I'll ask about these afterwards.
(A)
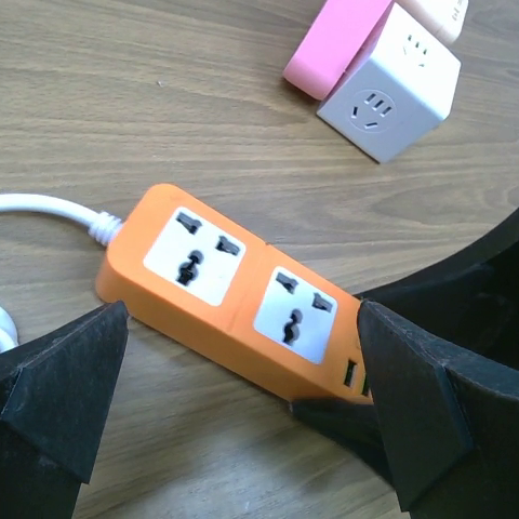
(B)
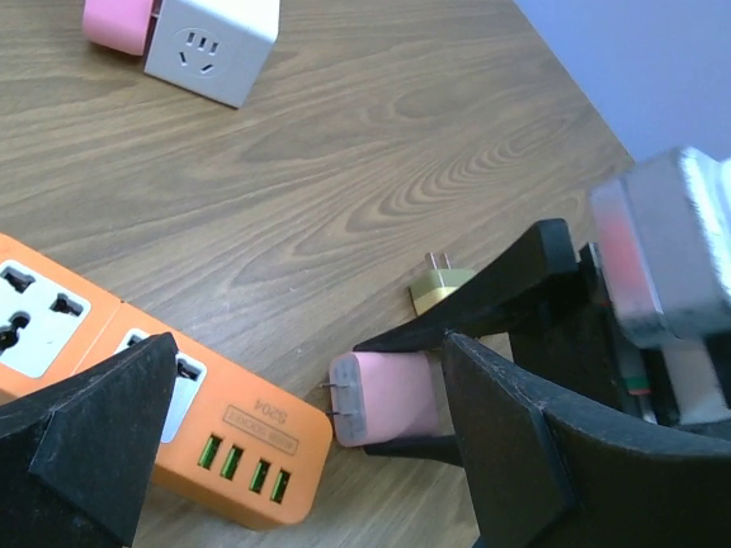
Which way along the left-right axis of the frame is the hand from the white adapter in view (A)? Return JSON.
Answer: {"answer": "left"}
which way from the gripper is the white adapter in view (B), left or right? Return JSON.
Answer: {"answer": "left"}
